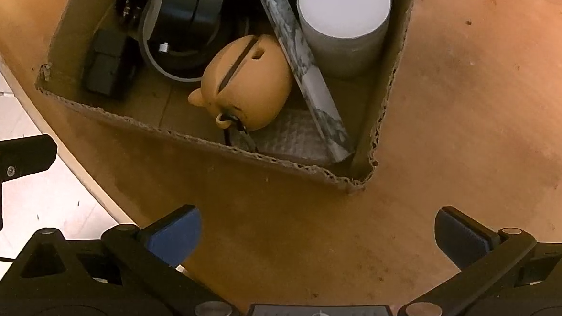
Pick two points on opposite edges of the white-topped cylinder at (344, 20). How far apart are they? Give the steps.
Real span ≈ 5.0 cm
Endpoints: (299, 20), (389, 20)
Span in the image = 389 - 299 = 90 px
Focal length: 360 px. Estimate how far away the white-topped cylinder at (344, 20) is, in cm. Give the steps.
Distance from the camera = focal length × real span / span in the image = 360 × 5.0 / 90 = 20.0 cm
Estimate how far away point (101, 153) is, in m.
0.248
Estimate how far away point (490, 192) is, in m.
0.224
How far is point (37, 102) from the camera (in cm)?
26.6
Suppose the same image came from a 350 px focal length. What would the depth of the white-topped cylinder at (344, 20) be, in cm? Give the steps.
Distance from the camera = focal length × real span / span in the image = 350 × 5.0 / 90 = 19.4 cm
